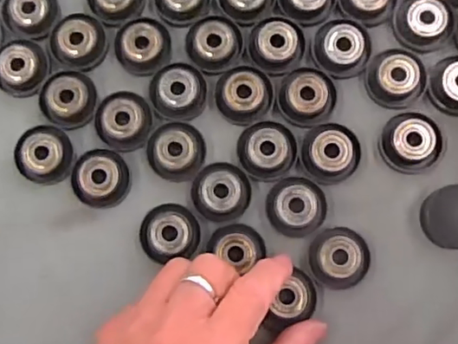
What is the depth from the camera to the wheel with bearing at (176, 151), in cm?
30.7
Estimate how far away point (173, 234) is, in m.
0.30
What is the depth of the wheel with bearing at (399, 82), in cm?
30.6
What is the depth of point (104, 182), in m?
0.30
